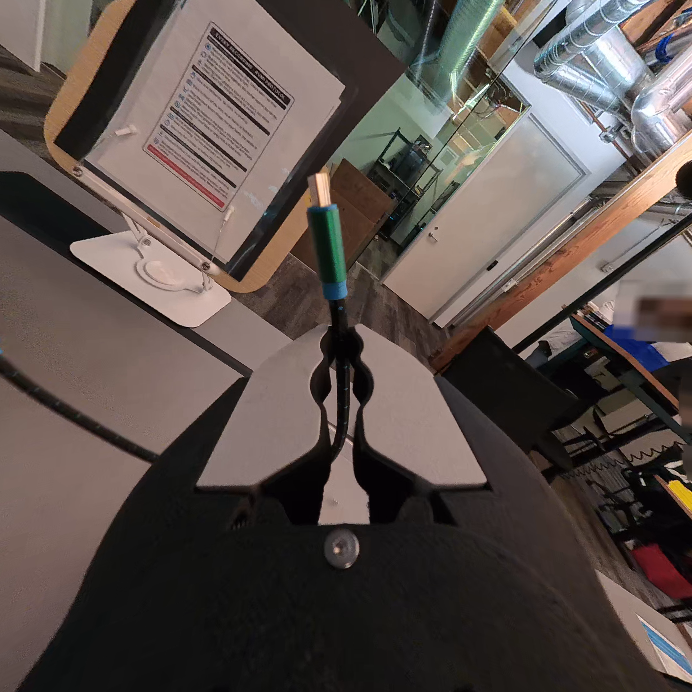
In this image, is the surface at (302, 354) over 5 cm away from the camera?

Yes

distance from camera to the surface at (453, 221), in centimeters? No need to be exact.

365

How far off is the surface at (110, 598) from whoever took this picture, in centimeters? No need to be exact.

5

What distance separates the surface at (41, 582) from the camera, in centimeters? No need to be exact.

24

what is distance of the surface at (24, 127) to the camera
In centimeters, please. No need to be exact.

169

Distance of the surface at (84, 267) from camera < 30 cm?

No

